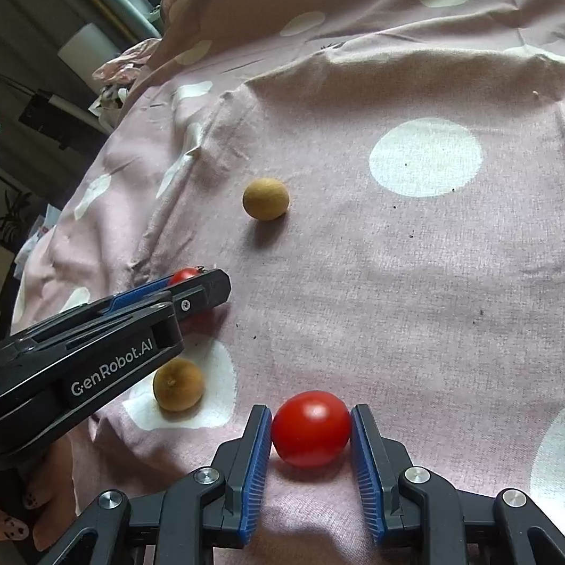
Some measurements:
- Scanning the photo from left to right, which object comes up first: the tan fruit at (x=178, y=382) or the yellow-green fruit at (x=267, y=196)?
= the tan fruit
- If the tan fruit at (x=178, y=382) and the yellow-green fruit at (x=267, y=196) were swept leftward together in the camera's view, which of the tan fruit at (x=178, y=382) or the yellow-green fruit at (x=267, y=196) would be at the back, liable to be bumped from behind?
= the yellow-green fruit
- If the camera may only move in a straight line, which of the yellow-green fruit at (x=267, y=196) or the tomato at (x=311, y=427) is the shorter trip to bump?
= the tomato
